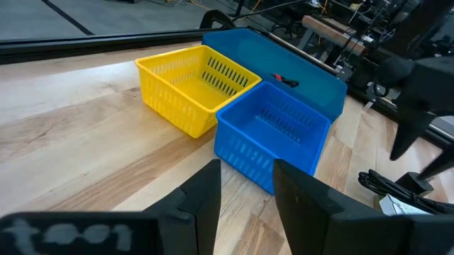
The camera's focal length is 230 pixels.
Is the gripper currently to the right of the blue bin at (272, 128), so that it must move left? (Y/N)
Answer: N
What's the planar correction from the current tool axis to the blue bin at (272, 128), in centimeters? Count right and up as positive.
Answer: 6, -6
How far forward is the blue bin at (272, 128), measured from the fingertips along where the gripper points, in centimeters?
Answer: 24
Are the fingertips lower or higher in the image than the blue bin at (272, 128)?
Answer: lower
